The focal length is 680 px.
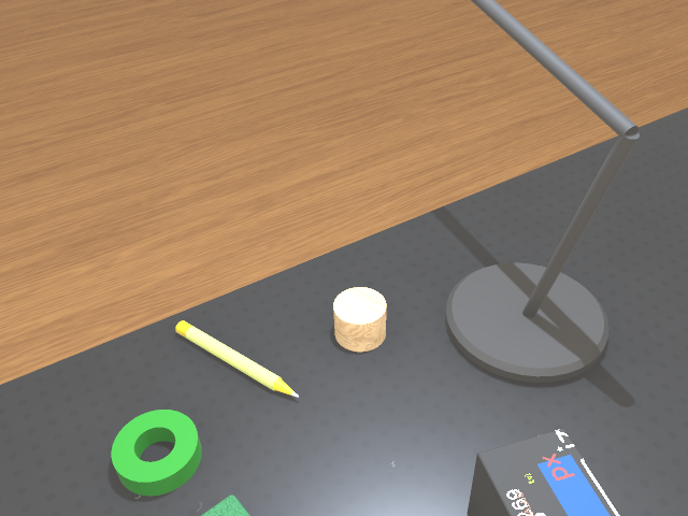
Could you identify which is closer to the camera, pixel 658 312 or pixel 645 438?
pixel 645 438

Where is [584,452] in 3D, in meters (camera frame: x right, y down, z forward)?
(0.190, 0.153, 0.534)

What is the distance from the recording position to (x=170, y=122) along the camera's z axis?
232.9 cm

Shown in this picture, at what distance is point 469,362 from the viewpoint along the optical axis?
608 millimetres

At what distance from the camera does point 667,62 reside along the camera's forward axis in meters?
2.56

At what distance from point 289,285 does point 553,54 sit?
33.9cm

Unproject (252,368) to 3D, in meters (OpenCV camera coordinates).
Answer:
(-0.081, 0.097, 0.595)

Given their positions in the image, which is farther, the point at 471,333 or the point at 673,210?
the point at 673,210

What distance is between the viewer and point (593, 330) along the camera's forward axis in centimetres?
60.9

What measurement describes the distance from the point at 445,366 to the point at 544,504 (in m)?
0.20

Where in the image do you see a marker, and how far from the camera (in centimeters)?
[233,358], 60.4 centimeters

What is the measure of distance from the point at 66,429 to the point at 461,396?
335 millimetres

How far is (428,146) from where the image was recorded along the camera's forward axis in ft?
7.07

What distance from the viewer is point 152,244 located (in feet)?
5.95

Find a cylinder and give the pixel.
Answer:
(359, 318)

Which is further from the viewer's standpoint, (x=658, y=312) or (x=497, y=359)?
(x=658, y=312)

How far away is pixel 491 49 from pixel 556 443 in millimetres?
2485

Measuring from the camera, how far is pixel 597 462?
0.53 m

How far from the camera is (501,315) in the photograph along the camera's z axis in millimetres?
627
